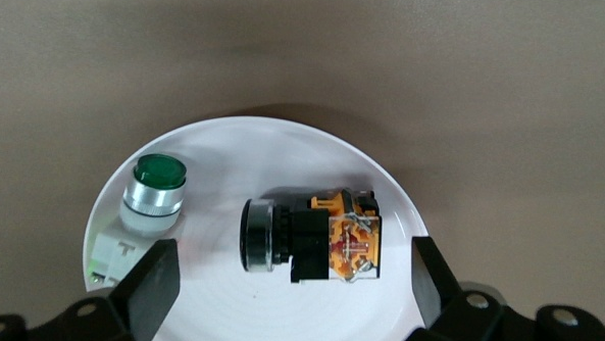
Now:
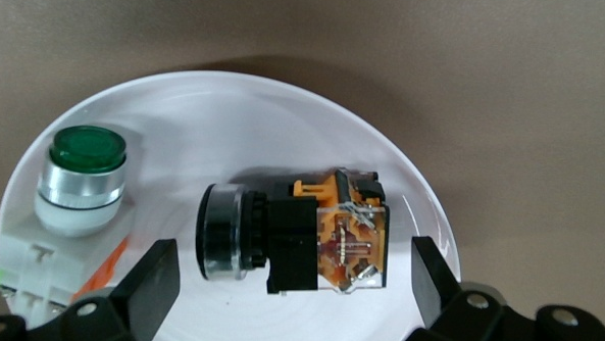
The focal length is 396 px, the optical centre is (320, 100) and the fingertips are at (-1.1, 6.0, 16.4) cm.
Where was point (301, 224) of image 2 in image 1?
[317, 229]
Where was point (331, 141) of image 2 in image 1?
[338, 167]
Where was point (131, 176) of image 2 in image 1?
[188, 192]
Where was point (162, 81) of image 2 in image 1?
[212, 123]
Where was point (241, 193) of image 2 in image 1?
[272, 206]
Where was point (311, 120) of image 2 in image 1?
[323, 152]
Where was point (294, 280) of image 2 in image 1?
[311, 271]
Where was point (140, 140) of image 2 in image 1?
[195, 166]
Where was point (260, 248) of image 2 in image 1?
[286, 247]
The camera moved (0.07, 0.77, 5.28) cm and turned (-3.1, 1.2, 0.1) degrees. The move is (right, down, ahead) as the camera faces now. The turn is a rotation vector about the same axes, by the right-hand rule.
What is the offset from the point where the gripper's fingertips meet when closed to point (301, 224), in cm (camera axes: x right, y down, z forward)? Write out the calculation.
Match in image 1: (317, 229)
Lens distortion: small
With the camera's turn undone = (317, 229) rotated by (3.1, -1.2, -0.1) degrees = (309, 206)
Parallax in y = 206 - 224 = -18 px
Pixels from centre = 206 - 100 = 106 px
Depth = (focal length * move down - pixels from centre * move ahead) / parallax = (396 * 0.77 - 106 * 5.28) / (-18) = (304.92 - 559.68) / (-18) = -254.76 / (-18) = 14.2 cm
Right of the camera = (x - centre x) * depth / focal length = (301 - 320) * 14.2 / 396 = -0.7 cm
Down from the camera = (y - centre y) * depth / focal length = (224 - 100) * 14.2 / 396 = 4.4 cm
Offset = (right, down, depth) - fingertips = (-0.7, 4.4, 14.2) - (-1.1, 6.0, 16.4) = (0.4, -1.6, -2.2) cm
Between the fingers? maybe
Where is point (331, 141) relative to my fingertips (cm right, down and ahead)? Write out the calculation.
Match in image 1: (338, 167)
Lens distortion: small
With the camera's turn undone = (338, 167) rotated by (3.1, -1.2, -0.1) degrees = (330, 145)
Parallax in y = 145 - 141 = 4 px, too small to triangulate
Depth ~ 15.3 cm
Right of the camera = (x - centre x) * depth / focal length = (331 - 320) * 15.3 / 396 = 0.4 cm
Down from the camera = (y - centre y) * depth / focal length = (141 - 100) * 15.3 / 396 = 1.6 cm
Offset = (right, down, depth) - fingertips = (0.4, 1.6, 15.3) - (-1.1, 6.0, 16.4) = (1.5, -4.4, -1.1) cm
Between the fingers? no
